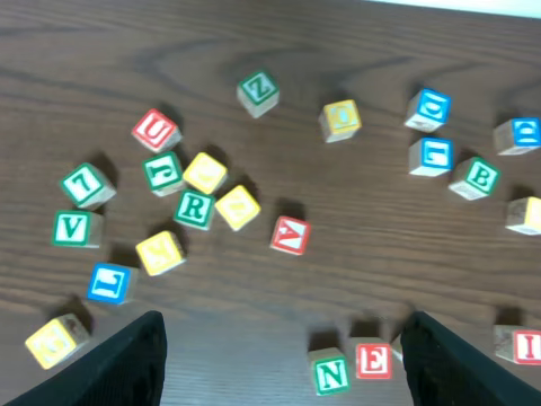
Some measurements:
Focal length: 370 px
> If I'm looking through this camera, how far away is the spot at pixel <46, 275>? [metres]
It's 0.343 metres away.
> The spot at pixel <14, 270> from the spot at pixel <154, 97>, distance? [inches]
Around 8.2 inches.
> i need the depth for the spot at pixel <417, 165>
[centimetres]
35.8 centimetres.
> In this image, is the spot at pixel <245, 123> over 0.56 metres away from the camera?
Nope.
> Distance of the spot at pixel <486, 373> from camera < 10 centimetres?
Yep.
